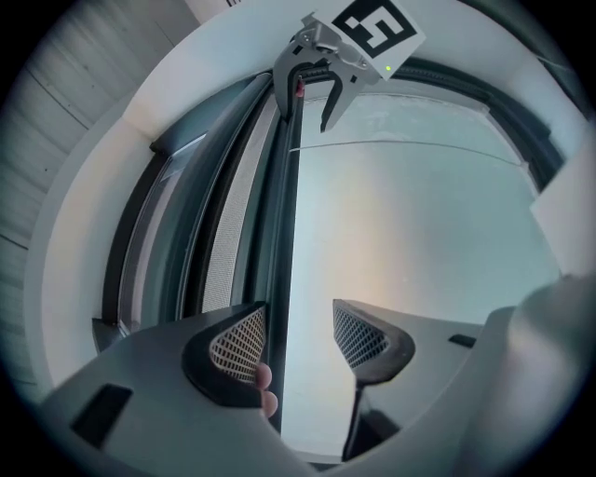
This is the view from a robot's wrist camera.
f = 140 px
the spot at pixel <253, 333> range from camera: 7.3 cm
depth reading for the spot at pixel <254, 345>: 7.3 cm
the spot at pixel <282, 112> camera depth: 14.6 cm
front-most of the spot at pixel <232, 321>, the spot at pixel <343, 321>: the spot at pixel <232, 321>
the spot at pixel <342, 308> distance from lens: 8.0 cm
